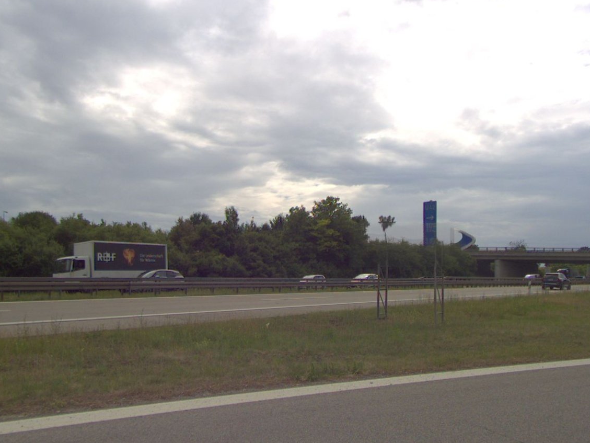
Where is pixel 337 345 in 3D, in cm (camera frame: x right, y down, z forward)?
(77, 217, 933)

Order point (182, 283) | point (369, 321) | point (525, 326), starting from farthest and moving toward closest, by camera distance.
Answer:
point (182, 283) → point (369, 321) → point (525, 326)

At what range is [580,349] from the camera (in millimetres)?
9119

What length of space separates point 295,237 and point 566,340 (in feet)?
195

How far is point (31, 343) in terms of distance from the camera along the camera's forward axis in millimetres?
8196

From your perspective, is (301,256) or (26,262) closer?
(26,262)

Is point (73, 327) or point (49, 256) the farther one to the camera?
point (49, 256)

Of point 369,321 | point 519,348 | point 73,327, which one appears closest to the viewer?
point 519,348

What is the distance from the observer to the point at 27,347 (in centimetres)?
804

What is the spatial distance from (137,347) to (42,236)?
37488 millimetres

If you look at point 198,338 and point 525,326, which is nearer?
point 198,338

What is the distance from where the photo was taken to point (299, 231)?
72.0m

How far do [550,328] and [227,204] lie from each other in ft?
173

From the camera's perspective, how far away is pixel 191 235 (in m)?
56.4

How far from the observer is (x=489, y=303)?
24.3 m

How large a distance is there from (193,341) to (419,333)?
4.93 m

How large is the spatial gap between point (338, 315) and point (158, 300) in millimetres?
7423

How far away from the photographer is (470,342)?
33.6ft

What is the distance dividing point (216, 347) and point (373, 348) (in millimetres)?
2816

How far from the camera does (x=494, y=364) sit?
301 inches

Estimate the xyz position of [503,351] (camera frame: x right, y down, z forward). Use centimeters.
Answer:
(339, 205, 860)

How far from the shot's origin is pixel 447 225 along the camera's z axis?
14.9 metres

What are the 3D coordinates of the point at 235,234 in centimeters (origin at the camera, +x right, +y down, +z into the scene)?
(-719, 143, 6152)
